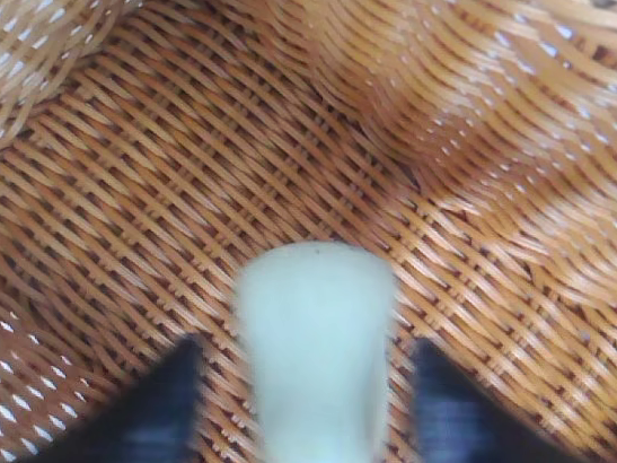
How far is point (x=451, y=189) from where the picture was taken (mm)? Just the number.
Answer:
172
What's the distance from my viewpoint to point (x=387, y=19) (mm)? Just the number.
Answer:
140
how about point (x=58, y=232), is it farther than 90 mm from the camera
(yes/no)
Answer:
yes
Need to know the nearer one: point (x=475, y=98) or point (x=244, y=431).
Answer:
point (x=475, y=98)
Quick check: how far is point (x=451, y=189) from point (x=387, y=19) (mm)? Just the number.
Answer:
55
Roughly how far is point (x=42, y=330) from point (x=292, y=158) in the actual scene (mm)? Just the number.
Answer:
92
